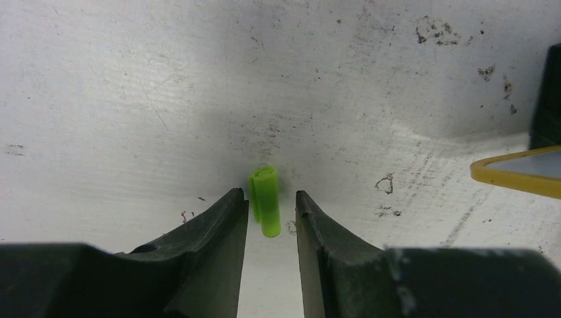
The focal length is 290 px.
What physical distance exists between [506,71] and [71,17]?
192 millimetres

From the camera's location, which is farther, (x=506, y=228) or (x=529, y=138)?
(x=506, y=228)

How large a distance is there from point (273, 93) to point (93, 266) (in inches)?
4.21

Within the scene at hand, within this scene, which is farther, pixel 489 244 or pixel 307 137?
pixel 489 244

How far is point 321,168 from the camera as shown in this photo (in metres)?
0.153

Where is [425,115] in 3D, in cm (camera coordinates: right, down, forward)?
(7.4, -2.4, 14.4)

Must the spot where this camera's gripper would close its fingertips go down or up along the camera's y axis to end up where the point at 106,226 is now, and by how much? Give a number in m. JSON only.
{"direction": "down", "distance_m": 0.019}

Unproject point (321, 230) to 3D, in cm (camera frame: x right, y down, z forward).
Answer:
(1.4, 2.2, 9.2)

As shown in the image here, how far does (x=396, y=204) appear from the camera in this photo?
0.171 meters

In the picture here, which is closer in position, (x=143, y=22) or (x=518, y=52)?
(x=143, y=22)

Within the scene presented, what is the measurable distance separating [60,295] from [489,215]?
22.3 centimetres

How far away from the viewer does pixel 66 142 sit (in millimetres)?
132

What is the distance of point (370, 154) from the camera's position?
0.497 ft

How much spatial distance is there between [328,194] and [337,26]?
0.283ft

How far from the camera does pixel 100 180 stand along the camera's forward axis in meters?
0.143

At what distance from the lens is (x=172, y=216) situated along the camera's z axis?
0.520 ft

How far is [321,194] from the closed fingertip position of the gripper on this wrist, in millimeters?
31

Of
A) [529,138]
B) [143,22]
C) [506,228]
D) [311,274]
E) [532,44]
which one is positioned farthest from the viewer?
[506,228]

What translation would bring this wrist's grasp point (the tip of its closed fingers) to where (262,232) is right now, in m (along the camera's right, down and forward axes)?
(-0.005, 0.025, 0.022)

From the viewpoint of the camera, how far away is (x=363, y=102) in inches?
5.39

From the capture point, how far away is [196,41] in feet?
0.382

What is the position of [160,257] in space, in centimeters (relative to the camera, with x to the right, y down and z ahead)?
(-2.5, 2.0, 6.1)

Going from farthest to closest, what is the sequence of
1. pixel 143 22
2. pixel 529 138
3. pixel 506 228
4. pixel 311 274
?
pixel 506 228 → pixel 529 138 → pixel 143 22 → pixel 311 274

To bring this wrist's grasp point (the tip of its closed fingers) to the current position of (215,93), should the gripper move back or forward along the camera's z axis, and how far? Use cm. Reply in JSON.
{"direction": "back", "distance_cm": 2.2}

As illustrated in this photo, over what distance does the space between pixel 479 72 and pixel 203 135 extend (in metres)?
0.136

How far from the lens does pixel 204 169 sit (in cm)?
14.6

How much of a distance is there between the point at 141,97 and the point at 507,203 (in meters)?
0.220
